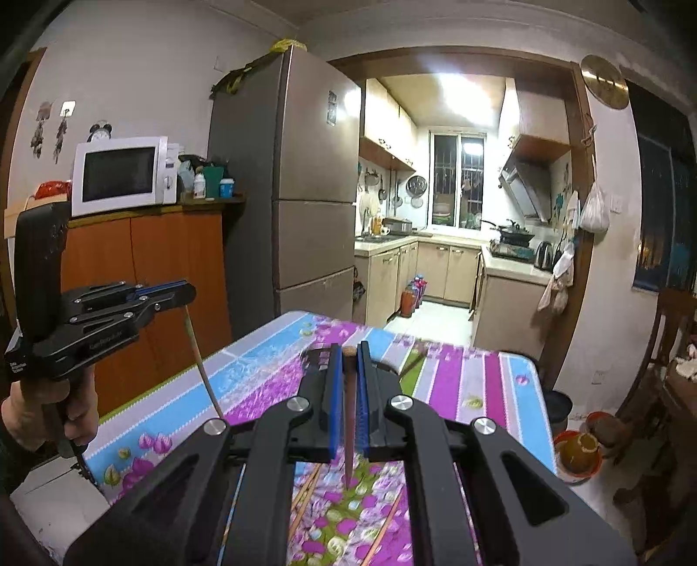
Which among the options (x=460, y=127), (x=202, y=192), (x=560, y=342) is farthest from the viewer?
(x=460, y=127)

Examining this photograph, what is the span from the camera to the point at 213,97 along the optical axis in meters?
1.052

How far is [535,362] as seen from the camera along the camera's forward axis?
132.6 centimetres

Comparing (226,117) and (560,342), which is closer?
(226,117)

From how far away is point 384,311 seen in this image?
7.729 ft

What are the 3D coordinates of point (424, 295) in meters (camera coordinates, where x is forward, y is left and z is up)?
(3.233, -0.931, -0.097)

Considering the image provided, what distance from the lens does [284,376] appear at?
0.545 m

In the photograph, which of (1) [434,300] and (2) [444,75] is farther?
(1) [434,300]

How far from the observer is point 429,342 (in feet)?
2.316

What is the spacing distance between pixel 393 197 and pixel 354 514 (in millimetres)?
3610

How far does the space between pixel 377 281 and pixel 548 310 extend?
4.197 ft

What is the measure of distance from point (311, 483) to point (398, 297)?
8.079 feet

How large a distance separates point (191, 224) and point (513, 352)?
6.231ft

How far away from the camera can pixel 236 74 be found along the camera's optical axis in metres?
0.894

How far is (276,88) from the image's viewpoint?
82.3cm

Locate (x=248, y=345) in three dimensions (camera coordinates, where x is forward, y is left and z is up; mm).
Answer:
(660, 269, -151)

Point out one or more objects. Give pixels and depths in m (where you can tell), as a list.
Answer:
- tall fridge [301,183]: 0.995 m
- orange cabinet [153,270]: 0.749 m
- white microwave [120,176]

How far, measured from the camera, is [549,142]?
3.704 ft
